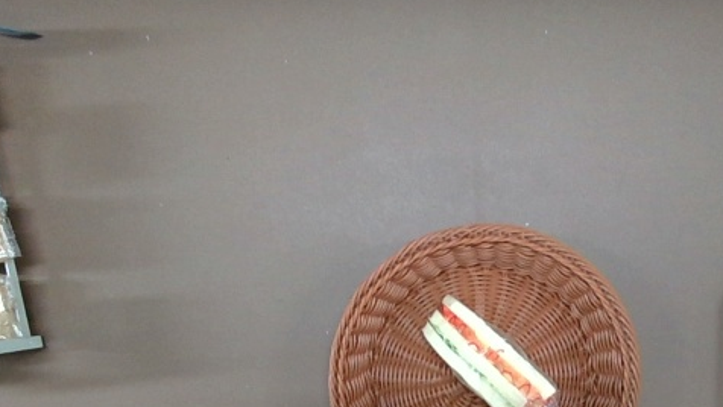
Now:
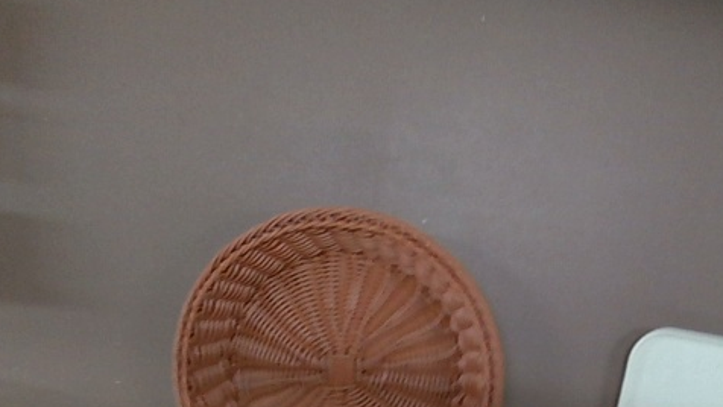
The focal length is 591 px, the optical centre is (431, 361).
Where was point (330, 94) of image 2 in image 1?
[420, 127]
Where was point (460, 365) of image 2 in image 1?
[588, 347]
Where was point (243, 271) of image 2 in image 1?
[378, 303]
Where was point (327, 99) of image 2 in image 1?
[417, 132]
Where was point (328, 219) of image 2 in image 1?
[453, 239]
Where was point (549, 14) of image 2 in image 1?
[604, 15]
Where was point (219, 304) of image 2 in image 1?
[360, 338]
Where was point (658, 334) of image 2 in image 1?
out of view
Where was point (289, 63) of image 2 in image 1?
[377, 107]
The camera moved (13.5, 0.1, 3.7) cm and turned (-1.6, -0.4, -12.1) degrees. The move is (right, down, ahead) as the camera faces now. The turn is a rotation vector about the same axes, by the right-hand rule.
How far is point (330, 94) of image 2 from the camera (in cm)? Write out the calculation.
Match in image 1: (420, 127)
Lens distortion: small
Without the rotation = (420, 127) rotated by (1.6, 0.4, 12.1) degrees = (476, 111)
Shift in x = 476 - 330 = 146 px
Pixels from centre = 476 - 431 = 45 px
Depth = (focal length · move right - pixels from centre · move ahead) / shift = (591 · 13.5 - 45 · 3.7) / 146 = (7978.5 - 166.5) / 146 = 7812 / 146 = 53.5 cm
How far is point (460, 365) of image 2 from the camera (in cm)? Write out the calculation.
Match in image 1: (588, 347)
Lens distortion: small
Without the rotation = (588, 347) rotated by (1.6, 0.4, 12.1) degrees = (594, 364)
Shift in x = 594 - 460 = 134 px
Pixels from centre = 594 - 431 = 163 px
Depth = (focal length · move right - pixels from centre · move ahead) / shift = (591 · 13.5 - 163 · 3.7) / 134 = (7978.5 - 603.1) / 134 = 7375.4 / 134 = 55.0 cm
